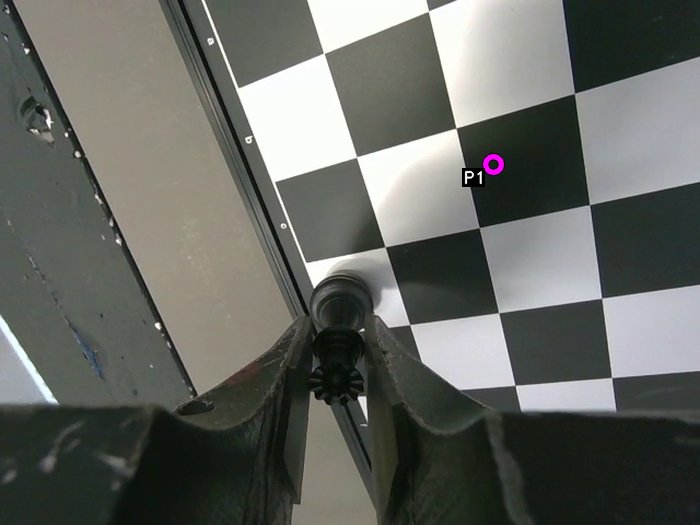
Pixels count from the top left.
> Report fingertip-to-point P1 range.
About 0.074 m.
